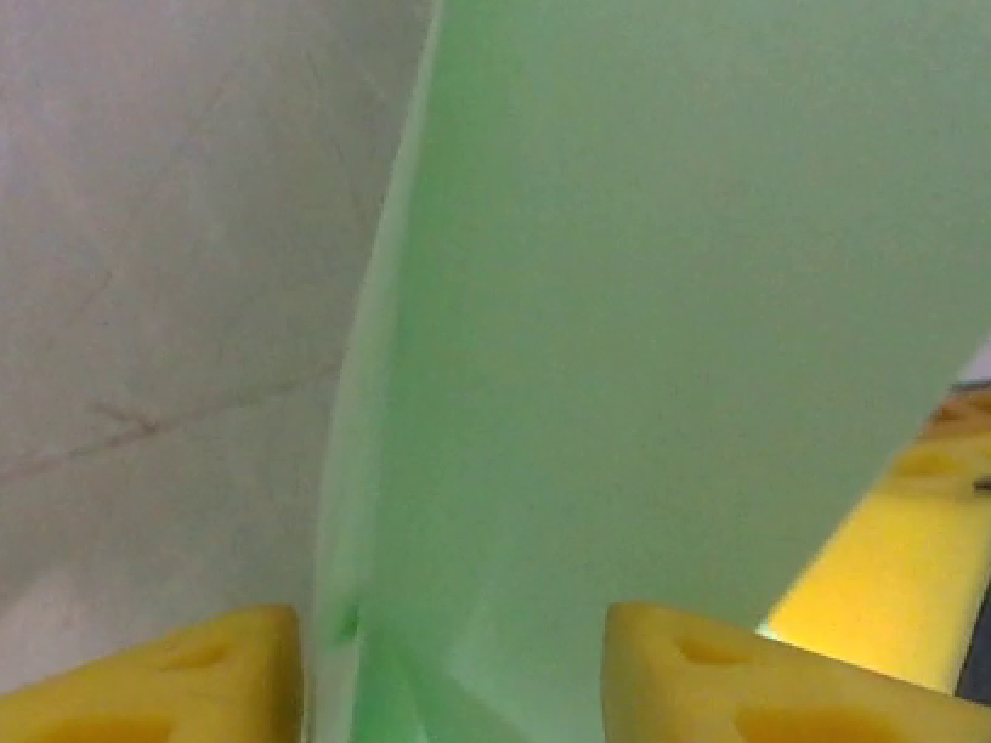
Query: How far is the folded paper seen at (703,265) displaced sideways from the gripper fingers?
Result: 0.030 metres right, roughly.
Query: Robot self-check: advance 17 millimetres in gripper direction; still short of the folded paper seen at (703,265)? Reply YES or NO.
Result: YES.
